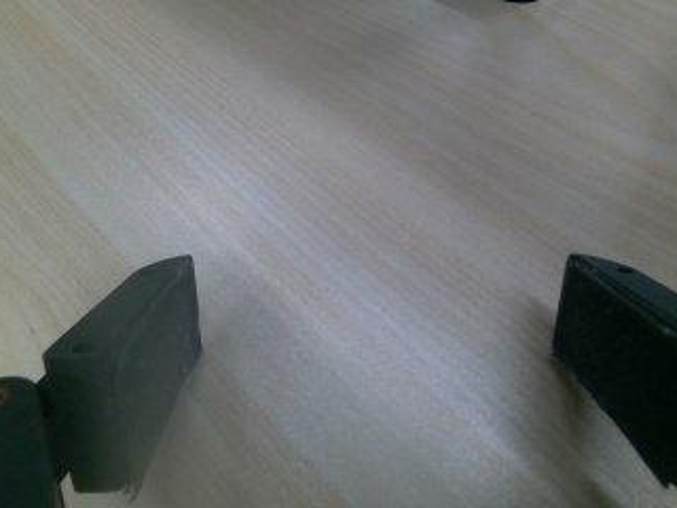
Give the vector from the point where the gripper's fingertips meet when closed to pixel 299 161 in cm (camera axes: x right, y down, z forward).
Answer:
(-1.9, -3.4, 1.7)

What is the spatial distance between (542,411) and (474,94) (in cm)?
9.4

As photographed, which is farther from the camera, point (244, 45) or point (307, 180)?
point (244, 45)

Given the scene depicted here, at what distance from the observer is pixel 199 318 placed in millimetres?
107

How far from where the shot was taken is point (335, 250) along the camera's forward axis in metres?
0.115

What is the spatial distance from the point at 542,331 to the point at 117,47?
15.7 centimetres

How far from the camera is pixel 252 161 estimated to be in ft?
0.424

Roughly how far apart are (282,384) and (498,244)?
2.48 inches

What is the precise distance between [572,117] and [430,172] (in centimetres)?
4.8

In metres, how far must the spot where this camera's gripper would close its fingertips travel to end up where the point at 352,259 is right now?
0.009

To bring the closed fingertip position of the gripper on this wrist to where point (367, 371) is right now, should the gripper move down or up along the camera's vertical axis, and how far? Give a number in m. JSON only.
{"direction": "down", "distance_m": 0.017}

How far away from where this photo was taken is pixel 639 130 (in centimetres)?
13.4

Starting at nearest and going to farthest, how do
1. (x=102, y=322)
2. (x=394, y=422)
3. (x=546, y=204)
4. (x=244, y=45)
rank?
1. (x=102, y=322)
2. (x=394, y=422)
3. (x=546, y=204)
4. (x=244, y=45)

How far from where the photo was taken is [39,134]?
0.442 ft

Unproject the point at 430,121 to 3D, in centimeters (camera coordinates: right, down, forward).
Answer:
(2.7, -3.9, 13.6)

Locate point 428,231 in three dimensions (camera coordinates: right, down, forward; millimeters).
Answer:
(23, -6, 118)

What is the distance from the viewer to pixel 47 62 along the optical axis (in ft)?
0.493

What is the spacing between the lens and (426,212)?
12.1 centimetres

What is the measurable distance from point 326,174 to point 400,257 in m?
0.032

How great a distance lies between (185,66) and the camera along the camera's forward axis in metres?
0.149

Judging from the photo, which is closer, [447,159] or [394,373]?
[394,373]

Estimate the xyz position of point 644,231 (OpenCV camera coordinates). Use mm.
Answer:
(78, -6, 117)

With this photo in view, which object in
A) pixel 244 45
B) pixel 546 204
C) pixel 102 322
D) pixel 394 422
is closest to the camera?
pixel 102 322

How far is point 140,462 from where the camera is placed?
69 millimetres

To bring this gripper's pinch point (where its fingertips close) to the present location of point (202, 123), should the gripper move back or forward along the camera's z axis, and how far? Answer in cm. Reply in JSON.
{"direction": "forward", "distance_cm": 2.4}

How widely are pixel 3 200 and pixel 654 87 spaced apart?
194 mm

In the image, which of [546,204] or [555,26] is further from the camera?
[555,26]
